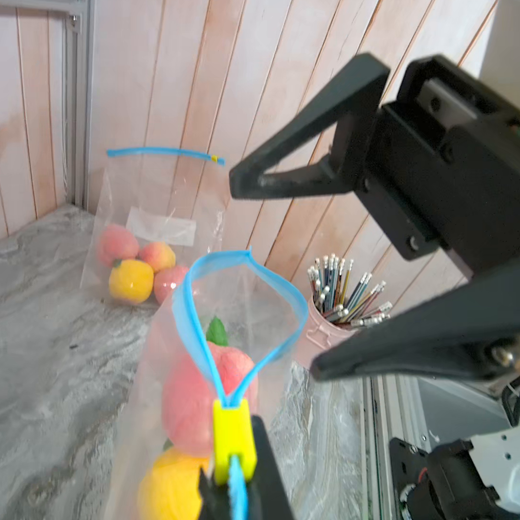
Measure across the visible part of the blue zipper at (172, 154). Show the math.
True size ≈ 23.0 cm
Edge pixels: (107, 150), (222, 158)
Size in the image = √((222 - 107)² + (158 - 150)²) = 115 px
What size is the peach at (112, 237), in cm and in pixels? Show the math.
True size ≈ 5.9 cm
Edge pixels: (108, 225), (121, 259)
Size in the image = √((121 - 108)² + (259 - 225)²) = 36 px
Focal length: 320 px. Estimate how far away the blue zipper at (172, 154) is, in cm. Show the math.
Depth = focal length · true size / size in the image = 320 · 23.0 / 115 = 64.0 cm
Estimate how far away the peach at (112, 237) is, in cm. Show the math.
Depth = focal length · true size / size in the image = 320 · 5.9 / 36 = 52.4 cm
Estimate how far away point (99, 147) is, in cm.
63.6
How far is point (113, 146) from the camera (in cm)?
62.9
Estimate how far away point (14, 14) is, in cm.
44.7
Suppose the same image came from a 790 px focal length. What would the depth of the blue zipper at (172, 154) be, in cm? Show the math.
Depth = focal length · true size / size in the image = 790 · 23.0 / 115 = 158.0 cm
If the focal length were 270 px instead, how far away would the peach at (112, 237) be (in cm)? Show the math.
Depth = focal length · true size / size in the image = 270 · 5.9 / 36 = 44.2 cm
